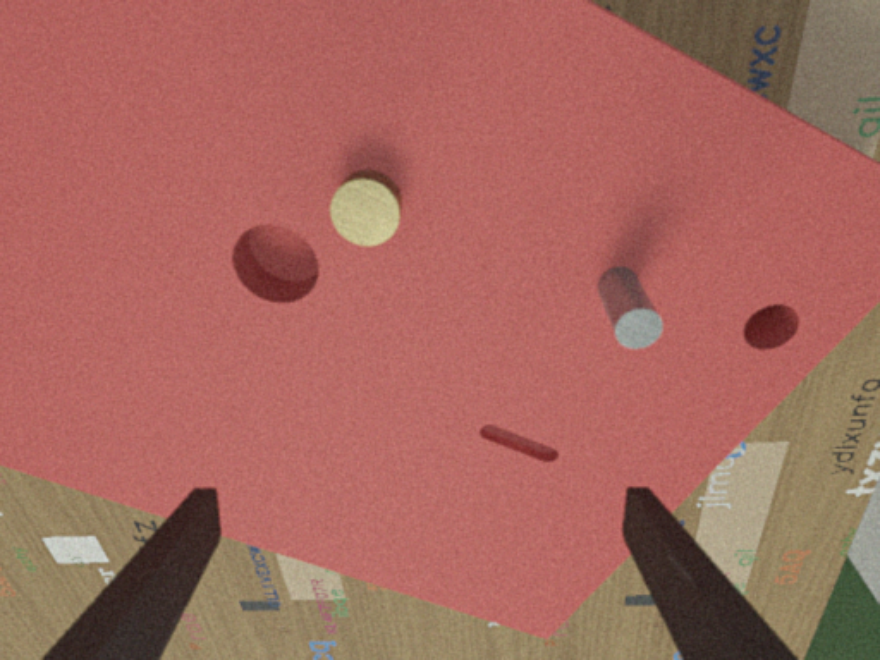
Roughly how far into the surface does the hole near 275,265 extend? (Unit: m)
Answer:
0.012
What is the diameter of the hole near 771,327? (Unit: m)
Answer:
0.012
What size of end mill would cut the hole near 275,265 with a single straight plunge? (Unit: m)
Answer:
0.020
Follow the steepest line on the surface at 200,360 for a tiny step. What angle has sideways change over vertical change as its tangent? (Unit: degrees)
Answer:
90
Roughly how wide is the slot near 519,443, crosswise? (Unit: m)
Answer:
0.005
